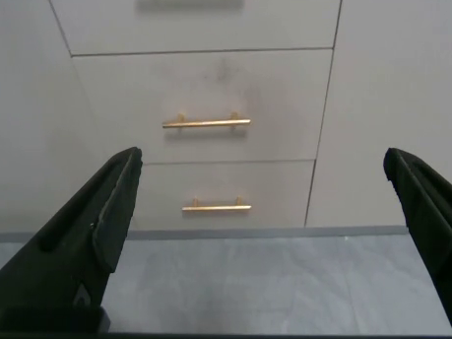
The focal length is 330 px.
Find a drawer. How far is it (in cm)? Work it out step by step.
Pixel: (261, 85)
Endpoints: (93, 110), (323, 104)
Span in pixels = sqrt((323 - 93)^2 + (110 - 104)^2) = 230 px
Physical span: about 39.1 cm
Depth = focal length * physical span / span in pixels = 330 * 39.1 / 230 = 56.1 cm
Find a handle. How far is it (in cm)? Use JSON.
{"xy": [239, 207], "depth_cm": 69.1}
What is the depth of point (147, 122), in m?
0.57
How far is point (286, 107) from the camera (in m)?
0.55
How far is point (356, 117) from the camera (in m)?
0.56
